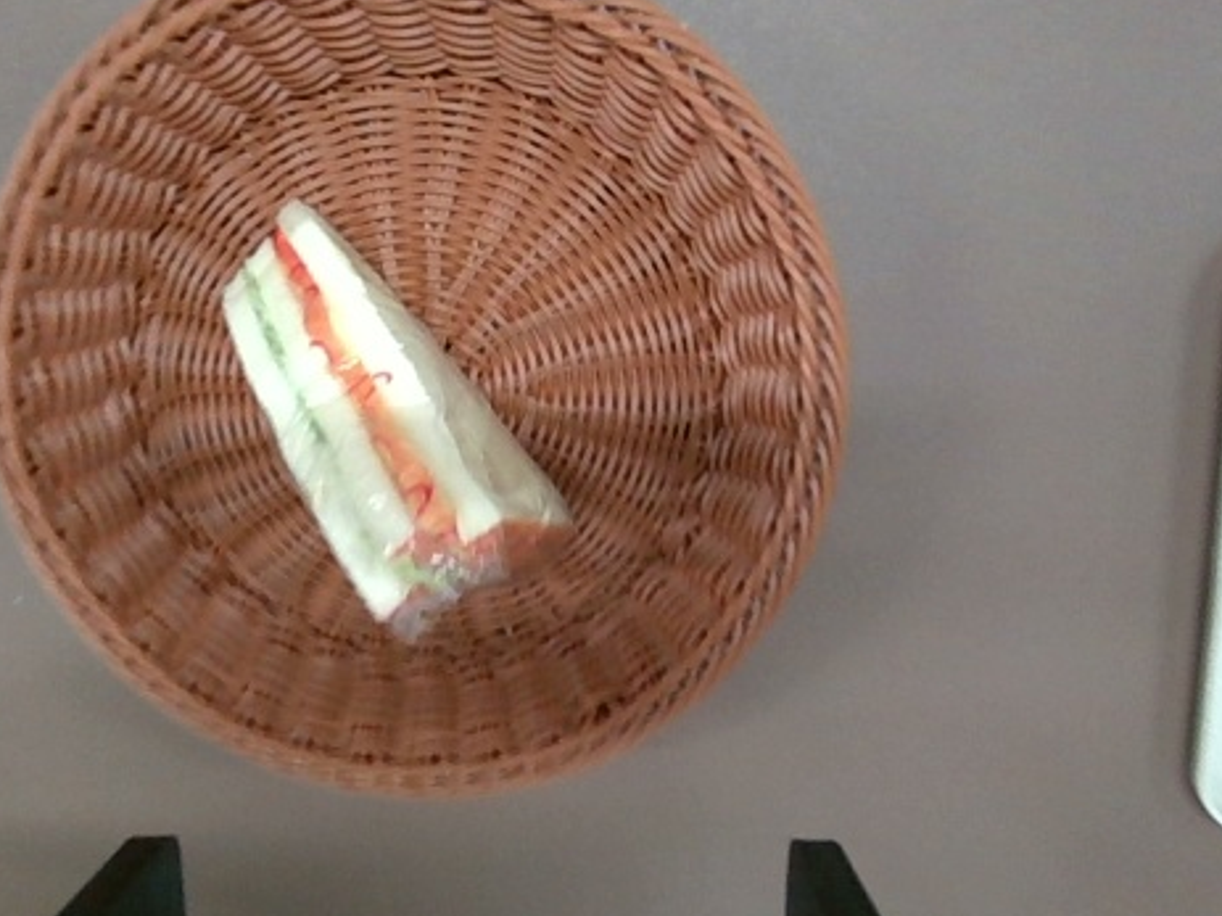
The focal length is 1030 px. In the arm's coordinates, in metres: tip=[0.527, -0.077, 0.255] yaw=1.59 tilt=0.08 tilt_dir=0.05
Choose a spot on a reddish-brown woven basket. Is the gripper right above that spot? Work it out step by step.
Reddish-brown woven basket: at (537, 154)
Spot straight below the gripper: (533, 506)
Error right in the picture ≈ 0.004 m
Error up in the picture ≈ 0.131 m
Picture right, in the arm's axes = (cos(yaw), sin(yaw)) = (cos(1.59), sin(1.59)) = (-0.019, 1.000)
Picture up, in the arm's axes = (-sin(yaw), cos(yaw)) = (-1.000, -0.019)
Move = error right * picture right + error up * picture up = 0.004 * (-0.019, 1.000) + 0.131 * (-1.000, -0.019) = (-0.131, 0.002) m
Goal = tip + move = (0.527, -0.077) + (-0.131, 0.002) = (0.396, -0.075) m
Distance to move = sqrt((-0.131)^2 + 0.002^2) = 0.131 m
Lined up (within 0.02 m)? 0.131 >= 0.02, so no
